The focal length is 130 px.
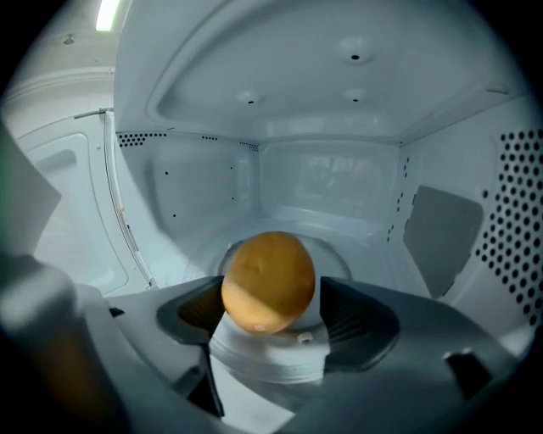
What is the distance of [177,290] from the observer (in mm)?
53

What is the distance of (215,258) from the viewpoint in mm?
169

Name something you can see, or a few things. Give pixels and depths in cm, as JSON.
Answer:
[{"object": "round orange fruit", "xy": [268, 282], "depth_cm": 6.8}]

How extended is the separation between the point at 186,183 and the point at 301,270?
195 millimetres

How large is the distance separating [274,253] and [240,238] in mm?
148

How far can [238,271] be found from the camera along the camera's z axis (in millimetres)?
77

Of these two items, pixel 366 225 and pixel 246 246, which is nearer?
pixel 246 246

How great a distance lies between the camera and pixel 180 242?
0.566ft

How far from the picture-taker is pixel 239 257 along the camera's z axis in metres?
0.09

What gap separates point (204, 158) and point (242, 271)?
0.19m

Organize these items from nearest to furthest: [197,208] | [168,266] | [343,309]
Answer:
1. [343,309]
2. [168,266]
3. [197,208]

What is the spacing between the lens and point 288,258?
7.9 cm

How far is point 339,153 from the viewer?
0.21 m

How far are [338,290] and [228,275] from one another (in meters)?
0.07

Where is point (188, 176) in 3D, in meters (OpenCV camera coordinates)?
(-0.126, -0.059, 0.173)

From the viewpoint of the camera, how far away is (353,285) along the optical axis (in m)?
0.06

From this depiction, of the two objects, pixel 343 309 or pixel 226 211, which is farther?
pixel 226 211

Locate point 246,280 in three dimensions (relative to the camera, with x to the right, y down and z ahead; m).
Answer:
(-0.015, 0.039, 0.070)
